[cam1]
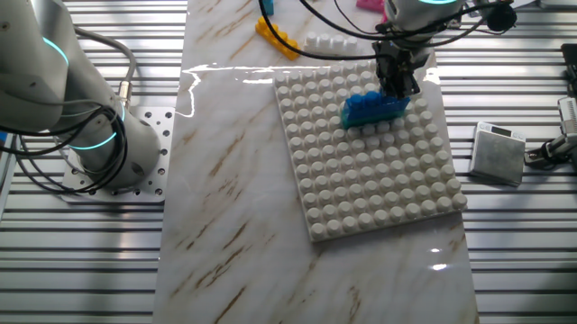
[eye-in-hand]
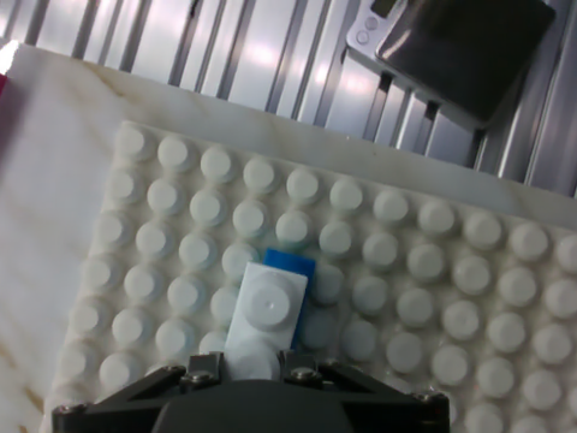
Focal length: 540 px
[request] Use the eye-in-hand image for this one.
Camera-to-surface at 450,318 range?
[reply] About 38.7 cm.
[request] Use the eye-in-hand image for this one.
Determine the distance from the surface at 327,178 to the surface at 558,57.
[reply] About 21.0 cm.
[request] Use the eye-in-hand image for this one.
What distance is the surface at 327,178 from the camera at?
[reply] About 38.7 cm.
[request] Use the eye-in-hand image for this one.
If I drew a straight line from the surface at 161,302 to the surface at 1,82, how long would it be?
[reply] About 21.6 cm.
